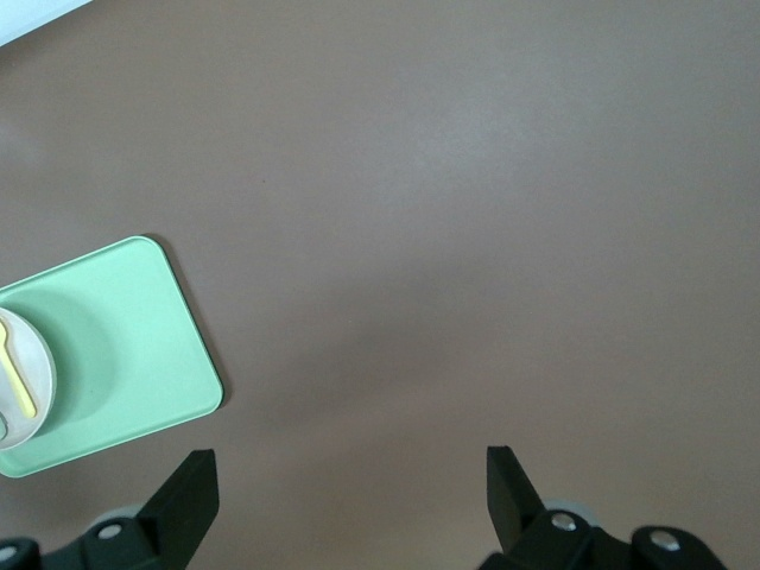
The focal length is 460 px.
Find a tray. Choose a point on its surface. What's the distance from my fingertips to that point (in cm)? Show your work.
Where the fingertips would meet: at (352, 454), depth ≈ 16.4 cm
Tray: at (109, 311), depth ≈ 63.8 cm
Ahead = object depth - fingertip depth = 63.8 - 16.4 = 47.4 cm
Right of the fingertips ≈ -37.1 cm
Down from the fingertips ≈ -2.5 cm
Distance = √(ahead² + right² + down²) = √(47.4² + (-37.1)² + (-2.5)²) = 60.2 cm
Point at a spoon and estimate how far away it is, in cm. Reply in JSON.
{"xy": [21, 394], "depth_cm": 64.8}
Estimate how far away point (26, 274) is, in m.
0.640
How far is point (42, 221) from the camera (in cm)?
62.5
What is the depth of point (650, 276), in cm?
58.3
